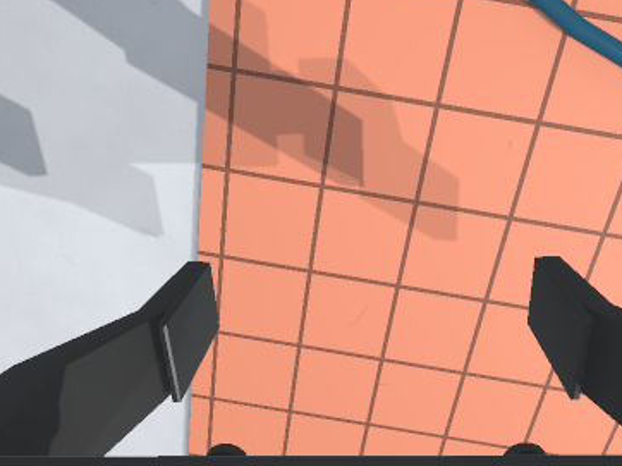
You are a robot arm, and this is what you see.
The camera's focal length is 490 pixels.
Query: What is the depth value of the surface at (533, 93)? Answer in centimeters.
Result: approx. 12.6 cm
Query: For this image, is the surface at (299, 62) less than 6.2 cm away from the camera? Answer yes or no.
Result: no
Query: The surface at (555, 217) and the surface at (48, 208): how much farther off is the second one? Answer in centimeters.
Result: approx. 2.3 cm
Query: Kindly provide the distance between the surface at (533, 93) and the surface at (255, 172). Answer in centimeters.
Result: approx. 8.0 cm
